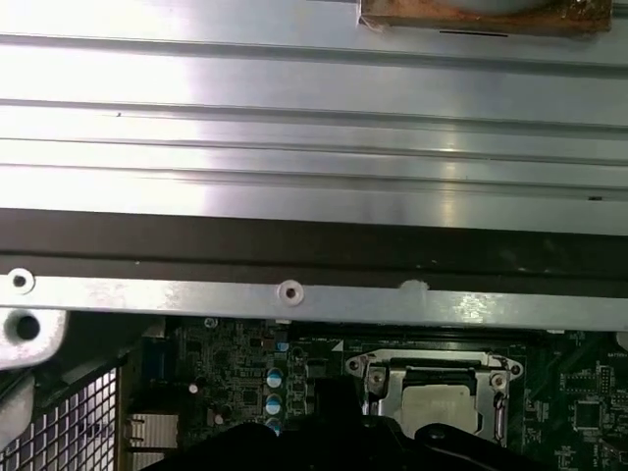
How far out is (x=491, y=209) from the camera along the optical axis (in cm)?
25.8

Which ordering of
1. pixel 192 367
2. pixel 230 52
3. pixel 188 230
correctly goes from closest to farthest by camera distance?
pixel 188 230, pixel 192 367, pixel 230 52

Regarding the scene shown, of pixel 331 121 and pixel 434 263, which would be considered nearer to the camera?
pixel 434 263

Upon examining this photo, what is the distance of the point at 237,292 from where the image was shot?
0.07 metres

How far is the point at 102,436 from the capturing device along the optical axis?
170 mm

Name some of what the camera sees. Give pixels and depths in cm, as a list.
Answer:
- cpu [444,408]: 21.4 cm

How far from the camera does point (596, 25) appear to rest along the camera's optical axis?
0.24m

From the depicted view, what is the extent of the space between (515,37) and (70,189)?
303 mm

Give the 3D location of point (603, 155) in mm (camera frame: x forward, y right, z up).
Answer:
(256, 194, 56)

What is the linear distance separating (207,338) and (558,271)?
0.613 ft

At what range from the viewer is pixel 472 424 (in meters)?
0.22

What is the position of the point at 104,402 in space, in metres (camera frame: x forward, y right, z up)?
(0.171, -0.092, -0.072)

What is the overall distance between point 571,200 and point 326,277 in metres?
0.26

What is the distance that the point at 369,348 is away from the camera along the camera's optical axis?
221 mm

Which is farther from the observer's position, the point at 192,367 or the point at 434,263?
the point at 192,367

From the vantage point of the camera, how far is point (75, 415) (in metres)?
0.15

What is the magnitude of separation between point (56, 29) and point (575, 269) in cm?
29.8

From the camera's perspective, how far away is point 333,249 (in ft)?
0.23
